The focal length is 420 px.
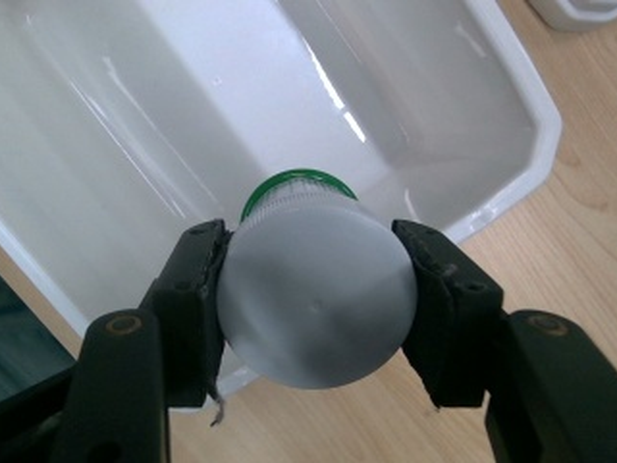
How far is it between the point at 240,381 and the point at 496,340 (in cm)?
10.8

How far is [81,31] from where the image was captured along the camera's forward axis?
243 millimetres

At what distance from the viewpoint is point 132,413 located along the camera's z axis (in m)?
0.05

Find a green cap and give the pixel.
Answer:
(305, 172)

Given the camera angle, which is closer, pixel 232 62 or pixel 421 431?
pixel 232 62

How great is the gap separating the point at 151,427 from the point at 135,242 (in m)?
0.19

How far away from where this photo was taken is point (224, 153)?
261mm

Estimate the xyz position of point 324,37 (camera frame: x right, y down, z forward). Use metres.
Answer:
(0.009, -0.114, 0.247)

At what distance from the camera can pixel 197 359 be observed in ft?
0.24

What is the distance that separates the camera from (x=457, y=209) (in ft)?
0.50

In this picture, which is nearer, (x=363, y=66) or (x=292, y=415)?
(x=363, y=66)

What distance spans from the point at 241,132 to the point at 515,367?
0.726 ft

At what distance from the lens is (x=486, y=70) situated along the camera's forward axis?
16.2 cm

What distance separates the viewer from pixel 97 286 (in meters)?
0.17

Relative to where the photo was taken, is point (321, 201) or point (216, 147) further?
point (216, 147)

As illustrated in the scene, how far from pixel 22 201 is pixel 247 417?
0.22m

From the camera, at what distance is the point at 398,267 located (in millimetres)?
85

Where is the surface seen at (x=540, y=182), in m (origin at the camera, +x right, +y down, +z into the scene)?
(0.078, -0.017, 0.147)
